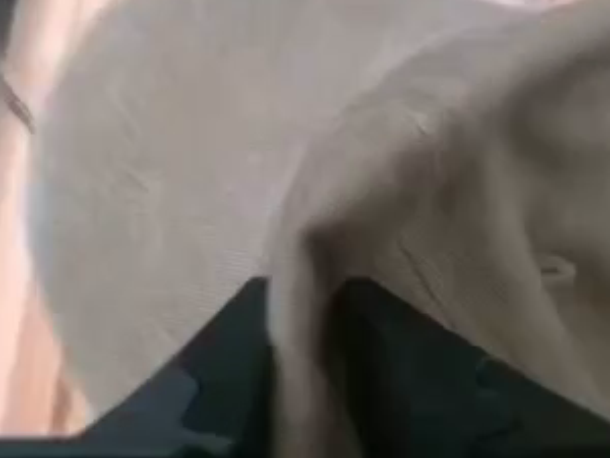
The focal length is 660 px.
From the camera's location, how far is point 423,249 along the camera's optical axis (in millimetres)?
113

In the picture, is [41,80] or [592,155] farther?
[41,80]

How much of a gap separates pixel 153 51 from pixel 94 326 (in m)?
0.064

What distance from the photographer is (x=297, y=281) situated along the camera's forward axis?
0.092 m

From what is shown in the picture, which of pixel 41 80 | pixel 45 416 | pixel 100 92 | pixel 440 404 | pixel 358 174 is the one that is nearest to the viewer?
pixel 440 404

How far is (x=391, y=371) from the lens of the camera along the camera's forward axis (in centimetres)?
7.9

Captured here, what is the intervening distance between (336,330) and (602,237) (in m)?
0.059

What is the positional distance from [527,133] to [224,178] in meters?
0.062

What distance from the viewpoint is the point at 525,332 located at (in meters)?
0.117

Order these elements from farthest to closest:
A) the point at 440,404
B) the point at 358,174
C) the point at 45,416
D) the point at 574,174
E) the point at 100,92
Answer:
the point at 45,416 → the point at 100,92 → the point at 574,174 → the point at 358,174 → the point at 440,404

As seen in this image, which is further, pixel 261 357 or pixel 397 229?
pixel 397 229

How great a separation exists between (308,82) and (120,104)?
4.3 centimetres

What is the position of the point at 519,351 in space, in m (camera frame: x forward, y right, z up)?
(0.116, 0.036, -0.020)

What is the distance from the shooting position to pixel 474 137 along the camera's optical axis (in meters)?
0.111

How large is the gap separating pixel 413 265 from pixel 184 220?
5.4 centimetres

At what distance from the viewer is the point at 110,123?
0.146m

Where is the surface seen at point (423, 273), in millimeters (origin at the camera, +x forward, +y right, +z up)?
(113, 20, -7)

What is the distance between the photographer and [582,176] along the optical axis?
12.6 cm

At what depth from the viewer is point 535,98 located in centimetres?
11.8

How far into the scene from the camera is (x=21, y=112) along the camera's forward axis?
266 millimetres

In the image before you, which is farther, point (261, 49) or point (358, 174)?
point (261, 49)

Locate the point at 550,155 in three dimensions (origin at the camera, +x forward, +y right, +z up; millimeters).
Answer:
(123, 44, 14)

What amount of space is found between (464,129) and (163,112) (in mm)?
70
